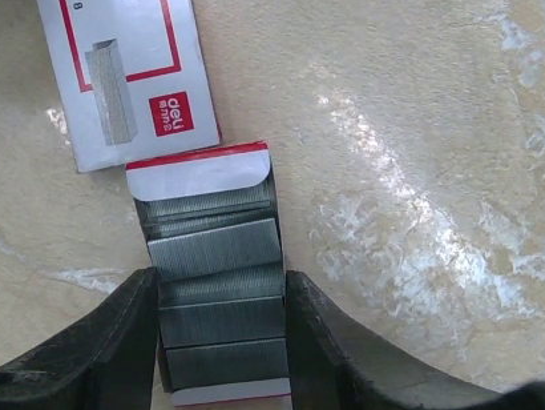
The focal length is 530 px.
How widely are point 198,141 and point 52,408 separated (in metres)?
0.090

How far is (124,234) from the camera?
150mm

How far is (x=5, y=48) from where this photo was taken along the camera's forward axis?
0.140m

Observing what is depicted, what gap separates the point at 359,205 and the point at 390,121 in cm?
2.5

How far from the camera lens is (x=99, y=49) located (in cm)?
13.1

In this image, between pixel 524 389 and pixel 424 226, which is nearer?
pixel 524 389

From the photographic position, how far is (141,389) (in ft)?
0.348

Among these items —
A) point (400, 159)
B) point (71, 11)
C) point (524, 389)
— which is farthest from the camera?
point (400, 159)

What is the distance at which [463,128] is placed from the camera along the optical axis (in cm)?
15.0

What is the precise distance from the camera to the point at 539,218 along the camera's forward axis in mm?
155

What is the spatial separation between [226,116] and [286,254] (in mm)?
43

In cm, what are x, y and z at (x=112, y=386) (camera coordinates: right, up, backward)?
(-2.6, -2.9, -8.1)

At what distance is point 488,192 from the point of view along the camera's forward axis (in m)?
0.153

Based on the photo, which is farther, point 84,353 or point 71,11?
point 71,11

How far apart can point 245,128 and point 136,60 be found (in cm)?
3.5

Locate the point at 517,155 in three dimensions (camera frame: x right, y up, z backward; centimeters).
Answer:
(6.8, 1.4, -15.2)

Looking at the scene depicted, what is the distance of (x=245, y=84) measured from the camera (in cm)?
14.5

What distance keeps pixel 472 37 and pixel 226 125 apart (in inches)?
2.78

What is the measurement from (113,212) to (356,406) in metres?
0.106

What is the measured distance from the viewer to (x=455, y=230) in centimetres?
15.5

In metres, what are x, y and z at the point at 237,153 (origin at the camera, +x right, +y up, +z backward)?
(-0.009, 0.013, -0.132)

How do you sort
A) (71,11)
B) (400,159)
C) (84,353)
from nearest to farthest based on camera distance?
(84,353), (71,11), (400,159)

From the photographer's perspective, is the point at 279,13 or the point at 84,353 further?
the point at 279,13
